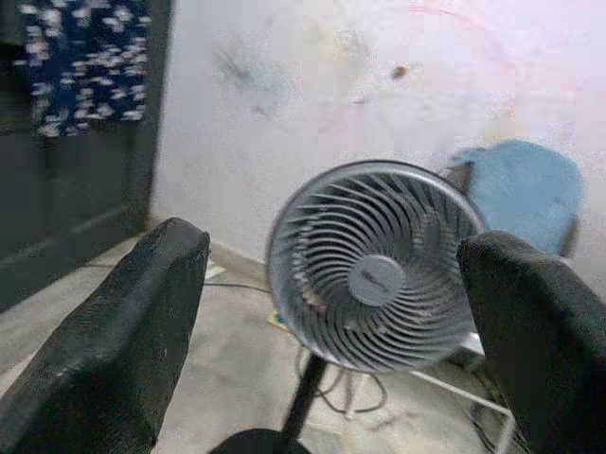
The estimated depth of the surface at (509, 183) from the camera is 99 centimetres.
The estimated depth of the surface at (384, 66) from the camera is 108 centimetres.
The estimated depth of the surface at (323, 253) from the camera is 44 centimetres.
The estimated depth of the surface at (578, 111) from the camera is 99 centimetres.
